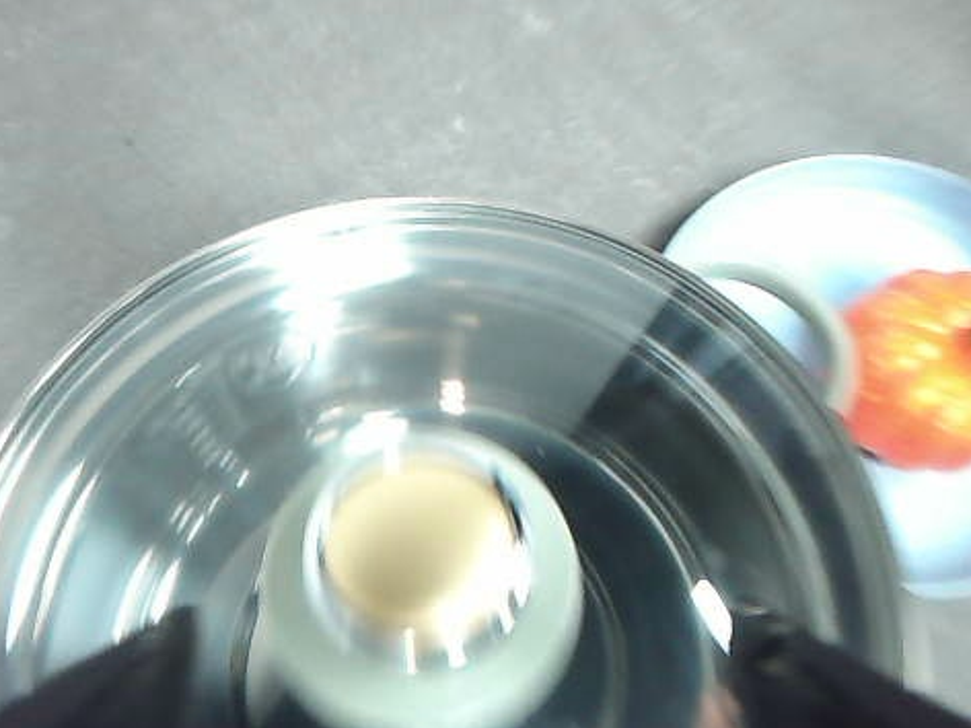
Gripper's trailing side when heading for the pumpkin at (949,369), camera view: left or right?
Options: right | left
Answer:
left
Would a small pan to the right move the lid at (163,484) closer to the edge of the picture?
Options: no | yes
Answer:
yes
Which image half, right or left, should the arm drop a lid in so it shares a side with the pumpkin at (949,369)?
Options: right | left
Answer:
right
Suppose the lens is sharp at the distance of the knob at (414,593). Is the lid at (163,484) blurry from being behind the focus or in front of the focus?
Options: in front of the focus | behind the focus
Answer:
behind the focus
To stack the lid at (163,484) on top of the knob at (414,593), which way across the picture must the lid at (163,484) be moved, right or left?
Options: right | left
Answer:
right
